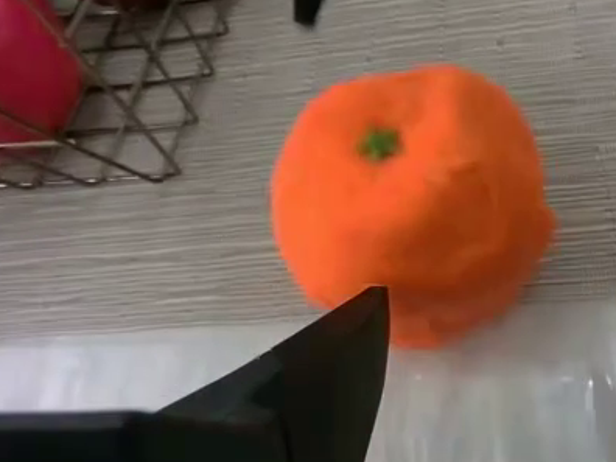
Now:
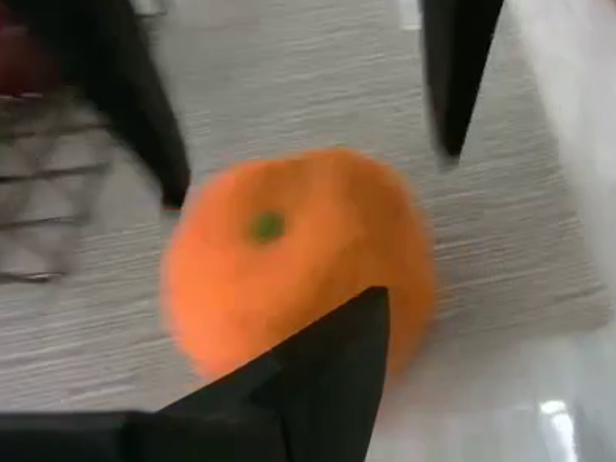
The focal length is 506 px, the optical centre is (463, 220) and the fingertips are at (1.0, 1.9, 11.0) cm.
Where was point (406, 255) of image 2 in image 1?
[515, 193]
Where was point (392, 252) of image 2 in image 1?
[502, 188]
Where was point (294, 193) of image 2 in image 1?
[408, 112]
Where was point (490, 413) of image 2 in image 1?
[565, 366]
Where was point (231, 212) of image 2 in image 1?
[342, 129]
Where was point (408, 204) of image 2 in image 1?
[521, 139]
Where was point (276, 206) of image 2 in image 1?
[388, 124]
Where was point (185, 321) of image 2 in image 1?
[289, 239]
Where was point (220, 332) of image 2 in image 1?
[324, 253]
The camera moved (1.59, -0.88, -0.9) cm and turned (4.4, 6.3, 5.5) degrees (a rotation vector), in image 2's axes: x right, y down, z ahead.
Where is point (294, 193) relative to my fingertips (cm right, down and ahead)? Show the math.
Match in image 1: (408, 112)
Lens distortion: small
With the camera's turn undone = (408, 112) rotated by (-4.4, -6.3, -5.5) degrees = (344, 159)
Shift in x = 344 - 294 = 50 px
Pixels from centre = 344 - 463 = -119 px
Depth = (focal length * move right - pixels from centre * move ahead) / shift = (506 * 1.59 - (-119) * (-0.9)) / 50 = (804.54 - 107.1) / 50 = 697.44 / 50 = 13.9 cm
Right of the camera = (x - centre x) * depth / focal length = (294 - 463) * 13.9 / 506 = -4.6 cm
Down from the camera = (y - centre y) * depth / focal length = (193 - 220) * 13.9 / 506 = -0.7 cm
Offset = (right, down, depth) - fingertips = (-4.6, -0.7, 13.9) - (1.0, 1.9, 11.0) = (-5.6, -2.6, 2.9) cm
Between the fingers? no
